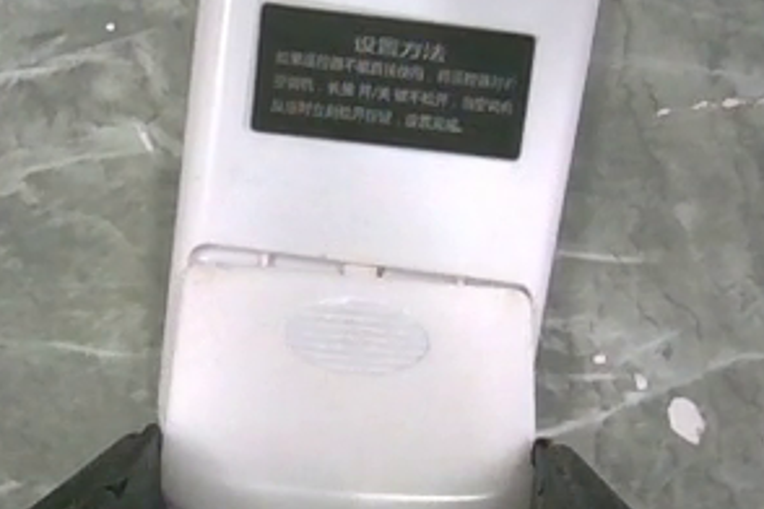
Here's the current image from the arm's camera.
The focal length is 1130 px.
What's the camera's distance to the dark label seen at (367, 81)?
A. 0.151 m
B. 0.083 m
A

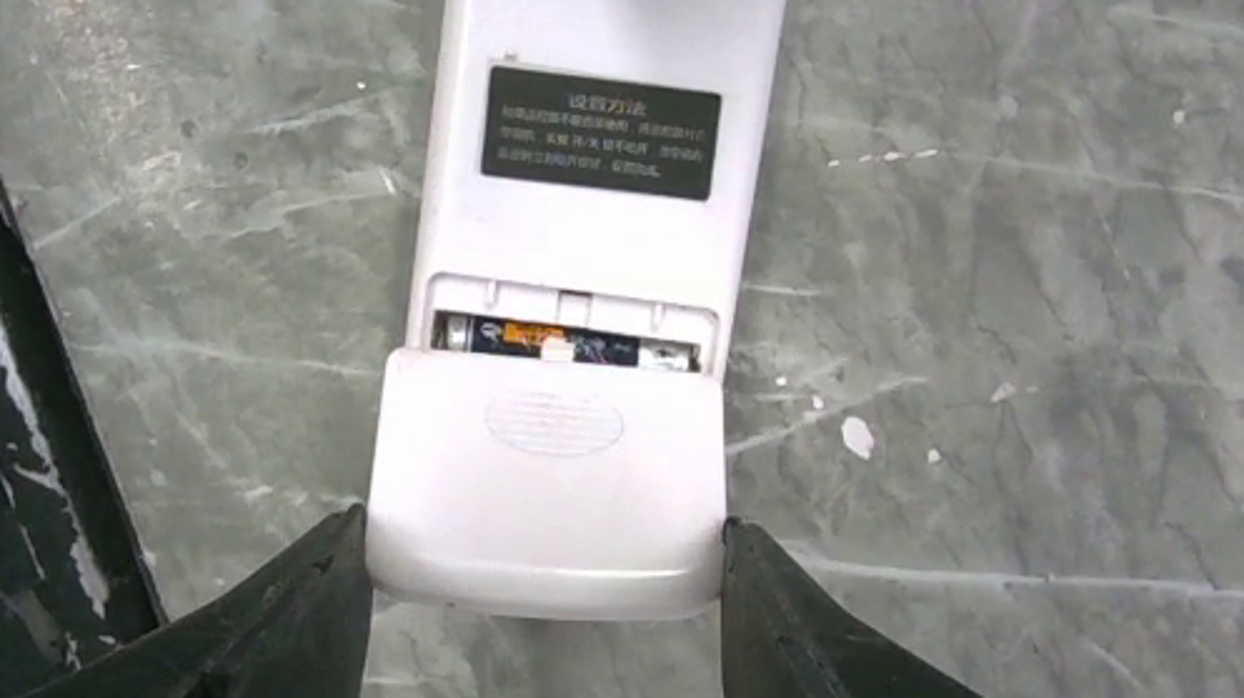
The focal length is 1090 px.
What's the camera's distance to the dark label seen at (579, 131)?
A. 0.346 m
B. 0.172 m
B

